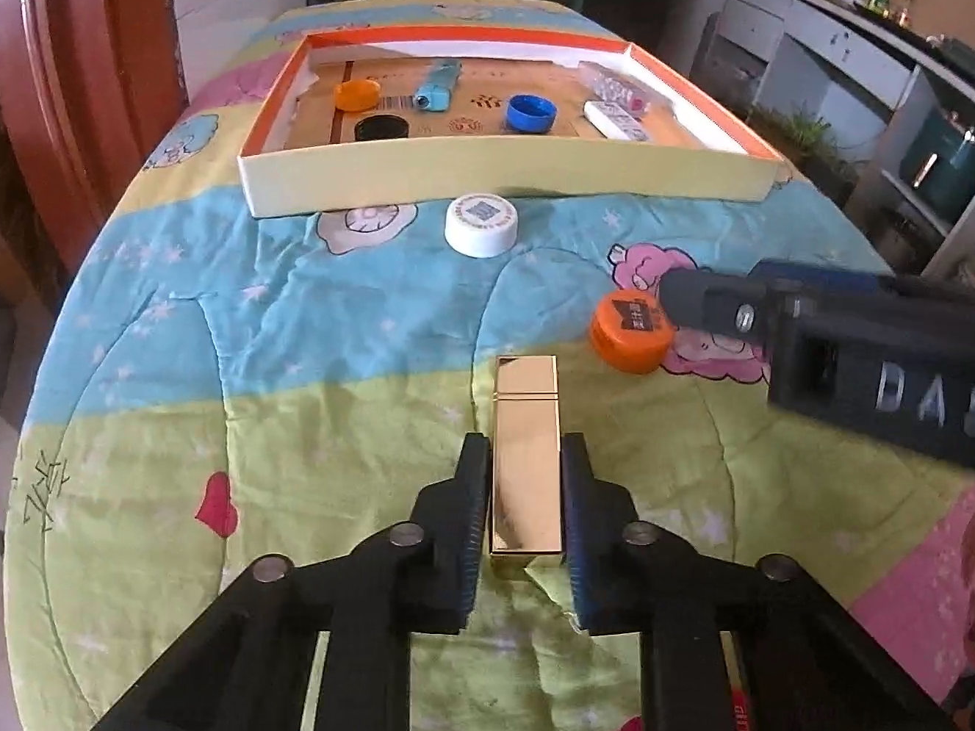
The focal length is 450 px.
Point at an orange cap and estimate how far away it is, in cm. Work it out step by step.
Position in the image: (631, 334)
Edge pixels: (594, 311), (668, 348)
Size in pixels = sqrt((668 - 594)^2 + (348 - 311)^2) = 83 px
Physical size ≈ 2.9 cm
Distance = focal length * physical size / size in pixels = 450 * 2.9 / 83 = 15.7 cm
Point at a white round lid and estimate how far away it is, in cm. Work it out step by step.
Position in the image: (480, 222)
Edge pixels: (445, 225), (517, 225)
Size in pixels = 517 - 445 = 72 px
Physical size ≈ 2.9 cm
Distance = focal length * physical size / size in pixels = 450 * 2.9 / 72 = 18.1 cm
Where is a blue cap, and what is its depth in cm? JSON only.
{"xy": [529, 112], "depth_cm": 27.0}
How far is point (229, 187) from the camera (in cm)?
19.1
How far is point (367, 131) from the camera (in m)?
0.216
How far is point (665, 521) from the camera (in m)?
0.122
